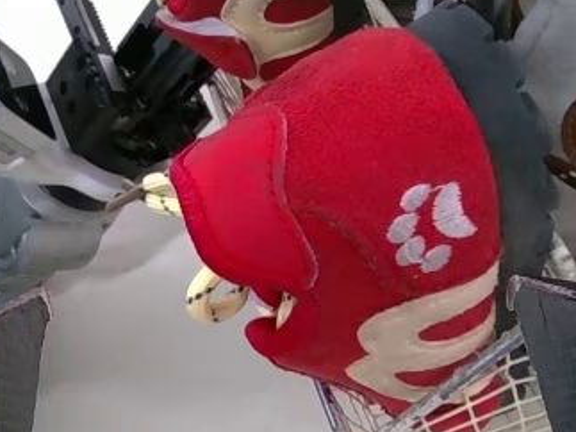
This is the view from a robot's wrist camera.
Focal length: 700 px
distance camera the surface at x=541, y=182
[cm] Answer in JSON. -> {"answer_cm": 14.1}
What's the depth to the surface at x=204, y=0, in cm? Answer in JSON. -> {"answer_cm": 21.1}
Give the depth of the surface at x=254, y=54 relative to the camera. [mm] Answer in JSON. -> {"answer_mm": 225}
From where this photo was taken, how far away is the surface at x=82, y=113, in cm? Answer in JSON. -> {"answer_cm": 27.3}
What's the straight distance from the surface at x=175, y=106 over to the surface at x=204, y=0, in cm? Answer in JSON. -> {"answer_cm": 8.3}
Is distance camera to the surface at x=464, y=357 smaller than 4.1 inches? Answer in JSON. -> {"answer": false}
